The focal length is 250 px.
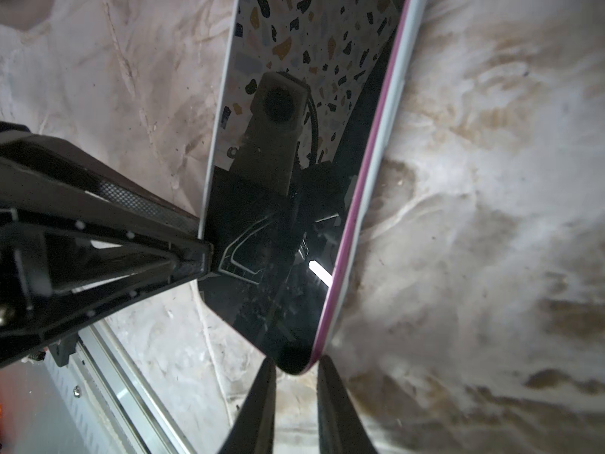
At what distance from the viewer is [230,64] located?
0.10m

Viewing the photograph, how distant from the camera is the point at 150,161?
0.16 metres

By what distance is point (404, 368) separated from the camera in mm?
91

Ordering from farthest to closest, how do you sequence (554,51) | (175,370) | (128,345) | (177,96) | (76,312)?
(128,345) > (175,370) > (177,96) > (76,312) > (554,51)

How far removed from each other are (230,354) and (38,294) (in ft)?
0.27

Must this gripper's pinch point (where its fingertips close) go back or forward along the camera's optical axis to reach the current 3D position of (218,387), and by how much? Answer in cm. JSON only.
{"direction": "forward", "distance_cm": 4.7}

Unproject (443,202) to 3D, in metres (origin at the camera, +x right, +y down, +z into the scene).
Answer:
(0.045, -0.007, 0.081)

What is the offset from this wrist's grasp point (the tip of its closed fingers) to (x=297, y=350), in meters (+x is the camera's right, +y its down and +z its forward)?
(0.001, -0.007, 0.001)

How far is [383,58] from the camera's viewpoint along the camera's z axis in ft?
0.25

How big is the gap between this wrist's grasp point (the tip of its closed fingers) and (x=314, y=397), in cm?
2.7

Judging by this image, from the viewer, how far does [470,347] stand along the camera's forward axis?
8.1 centimetres

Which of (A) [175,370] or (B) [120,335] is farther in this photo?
(B) [120,335]

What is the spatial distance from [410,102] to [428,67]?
10 mm

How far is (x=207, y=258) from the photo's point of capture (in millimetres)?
114

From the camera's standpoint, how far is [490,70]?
0.240ft

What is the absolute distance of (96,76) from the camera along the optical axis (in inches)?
7.06

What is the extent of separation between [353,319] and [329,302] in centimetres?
1.7

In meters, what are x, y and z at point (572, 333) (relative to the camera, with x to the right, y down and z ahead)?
(0.072, 0.027, 0.070)

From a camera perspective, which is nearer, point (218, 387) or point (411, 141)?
point (411, 141)

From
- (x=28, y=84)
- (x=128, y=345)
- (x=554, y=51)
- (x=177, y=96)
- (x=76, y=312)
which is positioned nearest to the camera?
(x=554, y=51)

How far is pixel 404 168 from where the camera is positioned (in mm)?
86

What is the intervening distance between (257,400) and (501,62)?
4.41 inches

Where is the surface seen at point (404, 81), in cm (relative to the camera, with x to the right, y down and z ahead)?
(3.3, -4.4, 8.2)

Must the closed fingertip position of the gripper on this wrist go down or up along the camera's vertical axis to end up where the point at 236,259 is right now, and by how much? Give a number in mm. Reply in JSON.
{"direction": "up", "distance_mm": 37}

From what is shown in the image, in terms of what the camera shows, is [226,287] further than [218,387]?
No

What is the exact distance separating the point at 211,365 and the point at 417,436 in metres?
0.11
